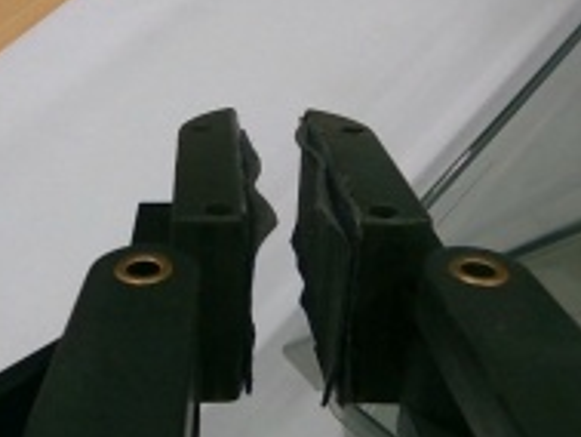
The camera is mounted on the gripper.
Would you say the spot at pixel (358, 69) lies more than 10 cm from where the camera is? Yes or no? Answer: yes
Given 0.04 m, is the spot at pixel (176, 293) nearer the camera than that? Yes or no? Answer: no
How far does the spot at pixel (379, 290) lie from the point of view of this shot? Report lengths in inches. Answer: approximately 3 in
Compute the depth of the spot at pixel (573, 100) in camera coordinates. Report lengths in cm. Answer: approximately 25 cm
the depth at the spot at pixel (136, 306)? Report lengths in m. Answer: approximately 0.07 m
